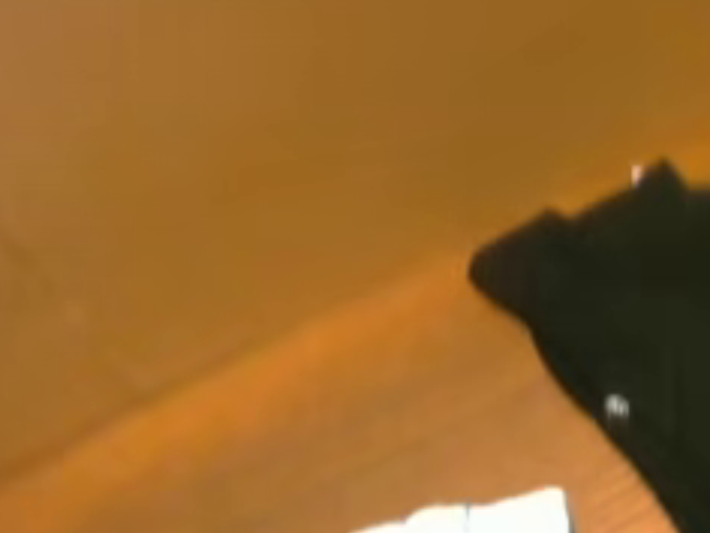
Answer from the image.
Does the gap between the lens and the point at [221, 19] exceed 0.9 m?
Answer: no
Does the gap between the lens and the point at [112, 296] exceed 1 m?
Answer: no
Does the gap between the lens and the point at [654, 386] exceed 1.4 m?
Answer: no
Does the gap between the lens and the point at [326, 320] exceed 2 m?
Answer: no
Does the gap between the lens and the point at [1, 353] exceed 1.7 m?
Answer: no
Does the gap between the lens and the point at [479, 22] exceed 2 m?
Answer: no
